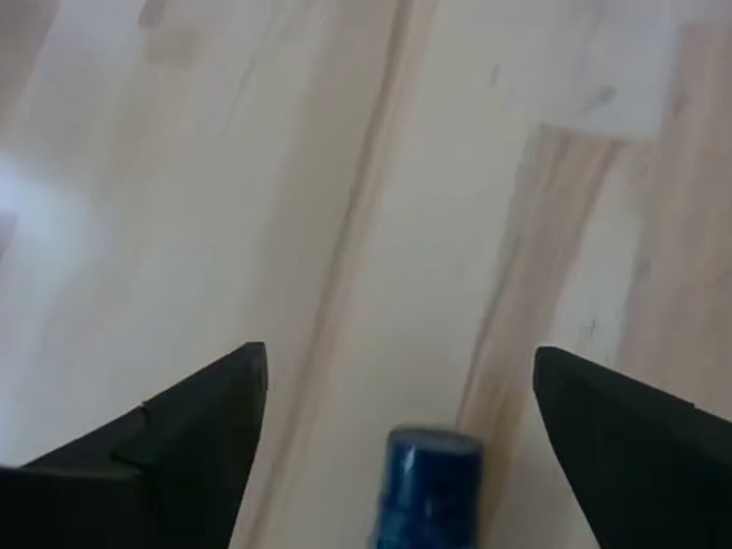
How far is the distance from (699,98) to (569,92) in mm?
43

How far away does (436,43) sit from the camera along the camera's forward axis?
19.2cm

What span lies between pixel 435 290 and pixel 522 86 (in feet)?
0.272

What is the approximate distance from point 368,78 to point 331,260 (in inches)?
2.91

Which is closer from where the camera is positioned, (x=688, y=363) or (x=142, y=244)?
(x=688, y=363)

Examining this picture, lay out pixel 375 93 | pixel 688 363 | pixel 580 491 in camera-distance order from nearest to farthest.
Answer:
pixel 580 491
pixel 688 363
pixel 375 93

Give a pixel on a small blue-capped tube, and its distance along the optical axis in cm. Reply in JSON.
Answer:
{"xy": [421, 487], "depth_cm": 14.1}

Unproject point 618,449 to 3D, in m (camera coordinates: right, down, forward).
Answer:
(0.040, 0.028, 0.079)

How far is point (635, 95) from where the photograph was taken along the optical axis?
17.5 centimetres

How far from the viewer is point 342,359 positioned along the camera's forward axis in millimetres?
172

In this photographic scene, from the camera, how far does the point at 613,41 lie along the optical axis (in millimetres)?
181

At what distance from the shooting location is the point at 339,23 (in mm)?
201

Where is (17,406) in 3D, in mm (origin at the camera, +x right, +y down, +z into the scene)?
(-136, 52, 188)

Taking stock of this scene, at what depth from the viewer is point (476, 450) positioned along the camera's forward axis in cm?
14.6

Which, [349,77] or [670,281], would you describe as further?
[349,77]

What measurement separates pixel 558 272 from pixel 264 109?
0.128 metres

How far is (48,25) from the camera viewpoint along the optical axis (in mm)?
226

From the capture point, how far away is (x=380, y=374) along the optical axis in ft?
0.554
